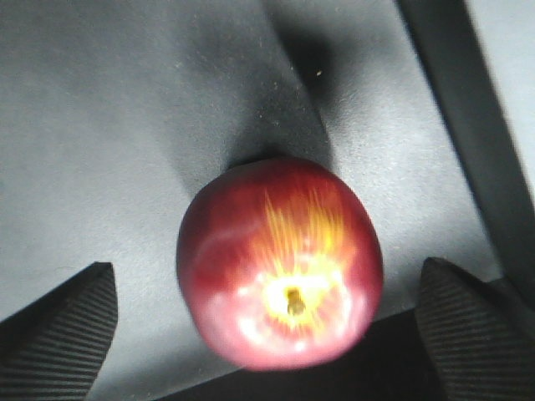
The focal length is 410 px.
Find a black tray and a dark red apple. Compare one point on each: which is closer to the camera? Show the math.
Black tray: pixel (124, 126), depth ≈ 17.6 cm
Dark red apple: pixel (281, 264), depth ≈ 12.1 cm
Comparison: 12.1 < 17.6
Answer: dark red apple
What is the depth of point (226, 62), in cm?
16.1
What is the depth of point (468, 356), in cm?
9.6
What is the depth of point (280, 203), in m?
0.124
